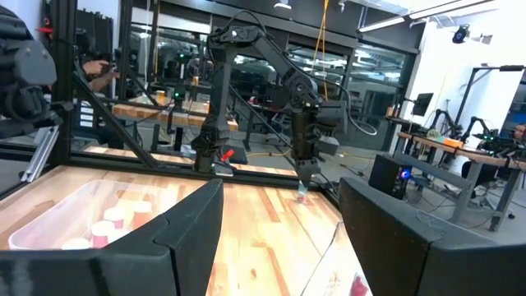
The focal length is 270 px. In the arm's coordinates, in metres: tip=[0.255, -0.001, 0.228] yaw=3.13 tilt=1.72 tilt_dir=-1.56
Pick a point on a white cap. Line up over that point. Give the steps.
White cap: at (71, 242)
Spot straight below the gripper: below the image
Offset right in the image ≈ -0.201 m
Offset up in the image ≈ 0.178 m
Image right, in the arm's axes = (cos(yaw), sin(yaw)) = (cos(3.13), sin(3.13)) = (-1.000, 0.012)
Image up, in the arm's axes = (-sin(yaw), cos(yaw)) = (-0.012, -1.000)
Move = offset right · image right + offset up · image up = -0.201 · (-1.000, 0.012) + 0.178 · (-0.012, -1.000) = (0.199, -0.180) m
New position = tip + move = (0.255, -0.001) + (0.199, -0.180) = (0.454, -0.181) m
Distance to move = √(0.199² + (-0.180)²) = 0.268 m
Lined up to begin with (within 0.02 m)? 0.268 ≥ 0.02, so no
